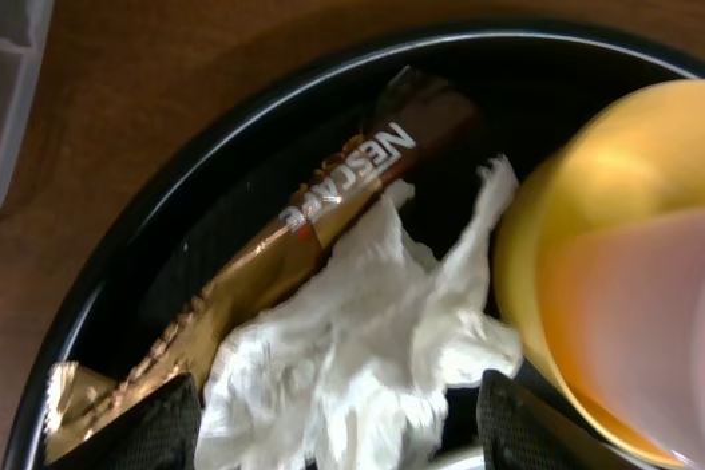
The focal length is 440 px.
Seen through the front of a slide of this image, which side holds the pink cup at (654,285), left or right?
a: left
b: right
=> b: right
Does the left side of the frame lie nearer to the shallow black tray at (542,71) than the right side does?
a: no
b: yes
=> a: no
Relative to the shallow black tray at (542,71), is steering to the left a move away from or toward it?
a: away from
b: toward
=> a: away from
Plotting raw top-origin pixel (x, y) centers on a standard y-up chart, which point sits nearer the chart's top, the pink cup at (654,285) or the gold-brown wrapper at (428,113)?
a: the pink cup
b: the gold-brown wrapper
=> a: the pink cup
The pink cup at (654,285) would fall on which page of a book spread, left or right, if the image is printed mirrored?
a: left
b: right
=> a: left
